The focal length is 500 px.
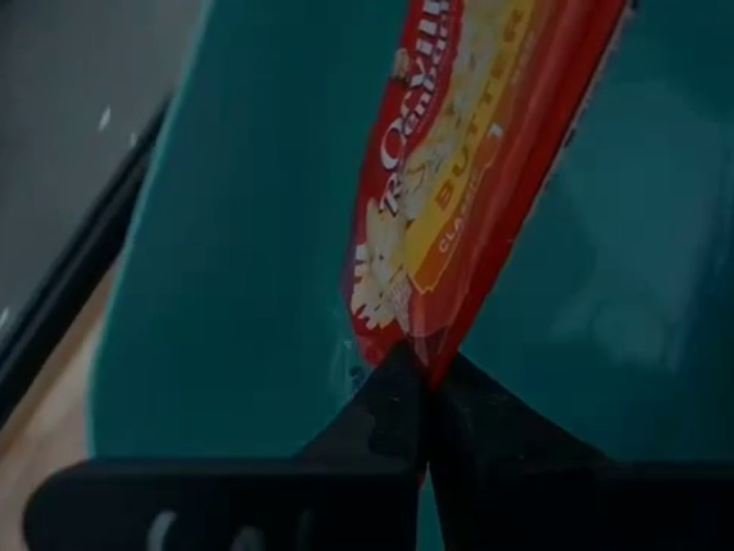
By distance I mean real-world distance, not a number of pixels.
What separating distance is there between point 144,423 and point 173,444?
0.043ft

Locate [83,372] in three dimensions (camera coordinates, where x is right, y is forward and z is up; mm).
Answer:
(-165, 291, -57)

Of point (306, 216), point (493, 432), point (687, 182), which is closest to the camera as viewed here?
point (493, 432)

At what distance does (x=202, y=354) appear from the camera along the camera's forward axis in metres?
0.160

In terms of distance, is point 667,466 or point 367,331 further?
point 367,331

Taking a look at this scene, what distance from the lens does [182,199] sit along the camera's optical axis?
5.62 inches

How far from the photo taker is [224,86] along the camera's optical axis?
0.487 ft

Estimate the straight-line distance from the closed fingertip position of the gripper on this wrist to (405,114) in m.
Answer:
0.058

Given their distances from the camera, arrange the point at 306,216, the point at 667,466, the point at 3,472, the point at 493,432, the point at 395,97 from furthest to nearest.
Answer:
the point at 3,472 > the point at 306,216 > the point at 395,97 > the point at 493,432 > the point at 667,466

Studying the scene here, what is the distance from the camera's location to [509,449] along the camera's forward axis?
6.1 cm

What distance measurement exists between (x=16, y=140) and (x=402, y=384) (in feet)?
6.152

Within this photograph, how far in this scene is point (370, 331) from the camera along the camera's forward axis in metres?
0.122

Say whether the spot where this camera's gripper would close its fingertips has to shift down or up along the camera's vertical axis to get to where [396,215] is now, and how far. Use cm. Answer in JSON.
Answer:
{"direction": "up", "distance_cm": 3.4}

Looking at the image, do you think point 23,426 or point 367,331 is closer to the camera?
point 367,331

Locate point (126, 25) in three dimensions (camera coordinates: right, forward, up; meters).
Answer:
(-0.705, 1.464, 0.732)

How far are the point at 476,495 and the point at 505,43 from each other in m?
0.069

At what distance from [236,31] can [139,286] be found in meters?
0.080

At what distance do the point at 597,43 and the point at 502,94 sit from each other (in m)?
0.017

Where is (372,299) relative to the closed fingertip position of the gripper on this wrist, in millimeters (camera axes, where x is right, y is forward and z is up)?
(-12, 13, 14)

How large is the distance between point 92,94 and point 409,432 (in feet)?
5.595

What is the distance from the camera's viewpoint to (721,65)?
0.167 meters

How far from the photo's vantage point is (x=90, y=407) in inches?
4.96

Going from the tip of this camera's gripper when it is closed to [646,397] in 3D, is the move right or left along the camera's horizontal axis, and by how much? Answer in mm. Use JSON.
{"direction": "right", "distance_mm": 78}

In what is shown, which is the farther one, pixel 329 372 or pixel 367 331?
pixel 329 372

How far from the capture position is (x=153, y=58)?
1397mm

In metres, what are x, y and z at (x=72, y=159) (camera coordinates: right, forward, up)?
(-0.846, 1.438, 0.332)

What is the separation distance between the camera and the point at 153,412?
142 mm
